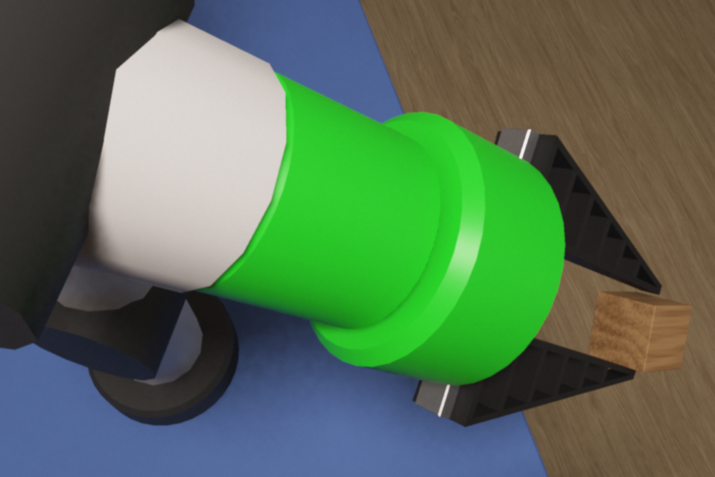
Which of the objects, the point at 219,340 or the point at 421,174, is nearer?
the point at 421,174

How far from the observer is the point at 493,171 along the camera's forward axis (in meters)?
0.229

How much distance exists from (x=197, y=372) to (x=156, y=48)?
1.455ft

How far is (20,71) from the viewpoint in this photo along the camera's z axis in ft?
0.457

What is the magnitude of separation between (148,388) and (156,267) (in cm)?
42.0

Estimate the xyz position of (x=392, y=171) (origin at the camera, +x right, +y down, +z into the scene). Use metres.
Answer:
(0.010, -0.018, 0.212)

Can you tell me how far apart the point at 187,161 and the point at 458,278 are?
8.4cm

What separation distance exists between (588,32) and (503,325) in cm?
158.1

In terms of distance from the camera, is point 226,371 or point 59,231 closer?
point 59,231

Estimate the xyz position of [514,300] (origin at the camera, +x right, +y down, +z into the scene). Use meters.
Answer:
(0.046, 0.018, 0.230)

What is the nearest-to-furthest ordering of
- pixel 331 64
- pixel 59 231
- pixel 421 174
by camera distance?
1. pixel 59 231
2. pixel 421 174
3. pixel 331 64

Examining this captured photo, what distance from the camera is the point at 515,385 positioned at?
0.295 metres

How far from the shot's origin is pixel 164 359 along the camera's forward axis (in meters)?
0.542

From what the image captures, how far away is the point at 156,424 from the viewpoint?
594 mm

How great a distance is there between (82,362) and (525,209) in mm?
362

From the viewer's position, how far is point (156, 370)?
0.481 m

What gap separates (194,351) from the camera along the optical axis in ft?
1.896

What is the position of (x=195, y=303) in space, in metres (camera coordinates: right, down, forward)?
(-0.126, 0.050, 0.608)

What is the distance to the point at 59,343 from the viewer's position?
467 mm

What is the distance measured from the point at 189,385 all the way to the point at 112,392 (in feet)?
0.185

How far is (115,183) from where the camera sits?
0.542 ft

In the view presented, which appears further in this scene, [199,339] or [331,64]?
[331,64]

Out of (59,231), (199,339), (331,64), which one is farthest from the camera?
(331,64)
